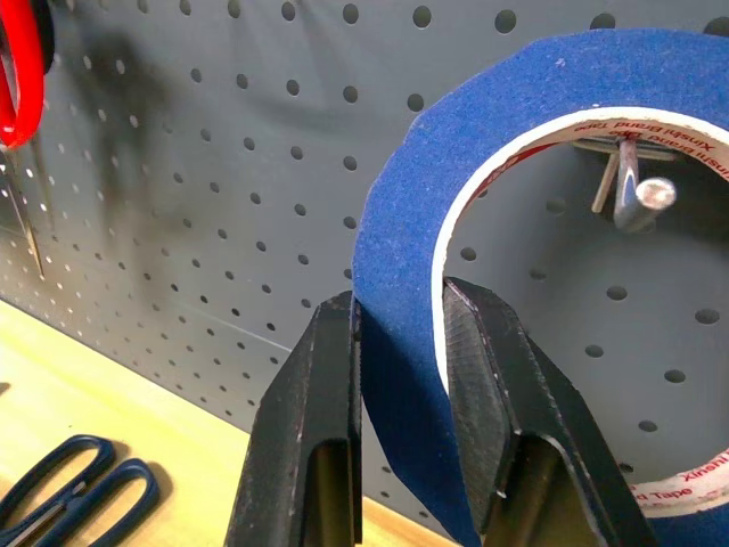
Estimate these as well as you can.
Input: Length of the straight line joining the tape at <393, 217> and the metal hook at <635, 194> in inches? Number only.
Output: 2.2
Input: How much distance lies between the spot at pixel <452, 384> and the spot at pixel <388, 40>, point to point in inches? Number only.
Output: 4.2
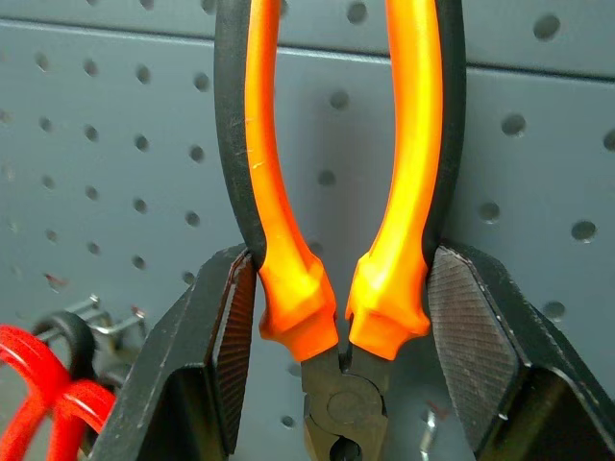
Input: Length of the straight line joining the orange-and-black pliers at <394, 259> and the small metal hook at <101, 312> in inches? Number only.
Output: 5.5
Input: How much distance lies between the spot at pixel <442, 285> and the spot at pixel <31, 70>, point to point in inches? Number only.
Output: 6.5
